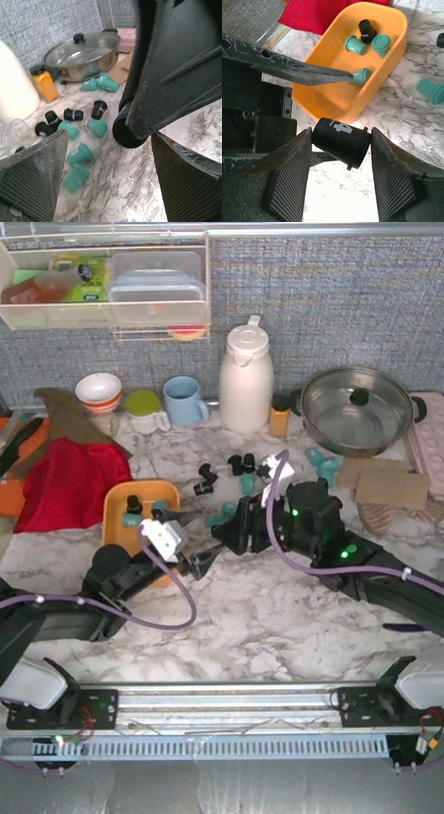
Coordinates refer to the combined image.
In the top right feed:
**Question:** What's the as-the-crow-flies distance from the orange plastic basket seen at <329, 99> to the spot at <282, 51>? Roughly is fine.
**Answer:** About 261 mm.

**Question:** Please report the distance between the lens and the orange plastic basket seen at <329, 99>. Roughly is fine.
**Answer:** 405 mm or so.

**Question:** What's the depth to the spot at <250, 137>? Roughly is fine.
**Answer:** Maybe 189 mm.

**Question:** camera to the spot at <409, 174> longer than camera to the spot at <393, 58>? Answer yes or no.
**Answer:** No

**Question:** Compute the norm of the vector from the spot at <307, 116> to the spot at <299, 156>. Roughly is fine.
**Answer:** Roughly 341 mm in a straight line.

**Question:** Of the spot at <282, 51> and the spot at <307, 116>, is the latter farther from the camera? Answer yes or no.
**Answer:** No

